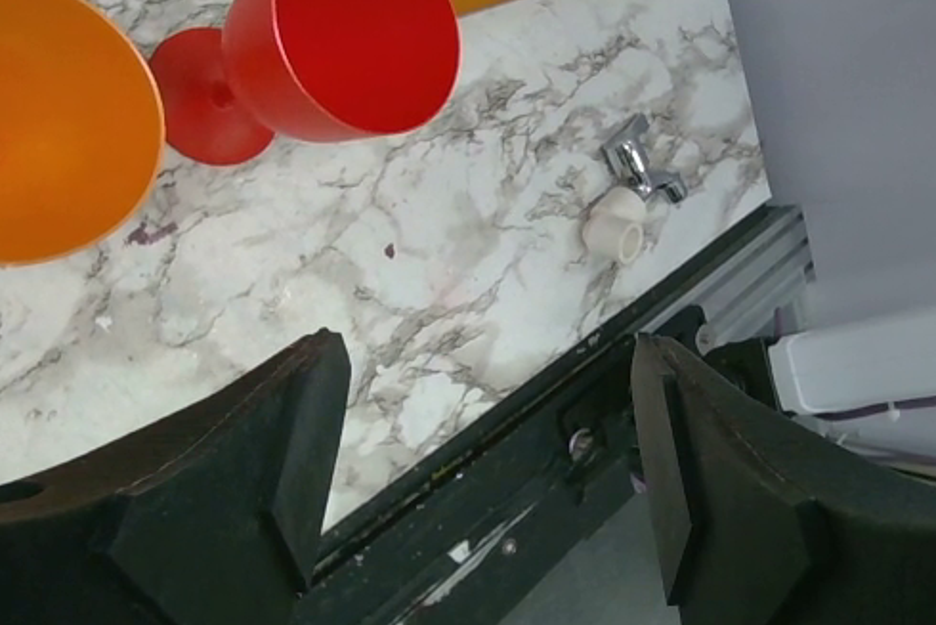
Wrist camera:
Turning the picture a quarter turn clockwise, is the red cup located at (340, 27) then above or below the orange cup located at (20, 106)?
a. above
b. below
b. below
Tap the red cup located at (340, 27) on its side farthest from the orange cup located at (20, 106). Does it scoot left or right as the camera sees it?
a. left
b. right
a. left
